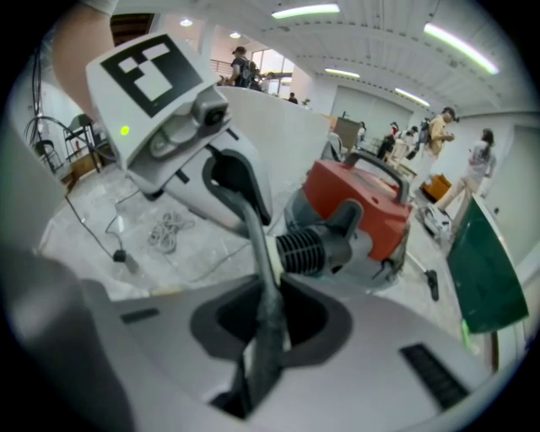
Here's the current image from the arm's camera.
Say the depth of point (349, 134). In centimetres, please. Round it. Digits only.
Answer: 209
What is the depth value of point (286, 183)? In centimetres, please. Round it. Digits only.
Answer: 96
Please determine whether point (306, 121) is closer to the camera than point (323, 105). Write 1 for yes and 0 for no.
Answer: 1
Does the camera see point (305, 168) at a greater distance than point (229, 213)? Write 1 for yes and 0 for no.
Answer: 1
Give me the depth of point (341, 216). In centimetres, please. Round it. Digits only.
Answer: 13
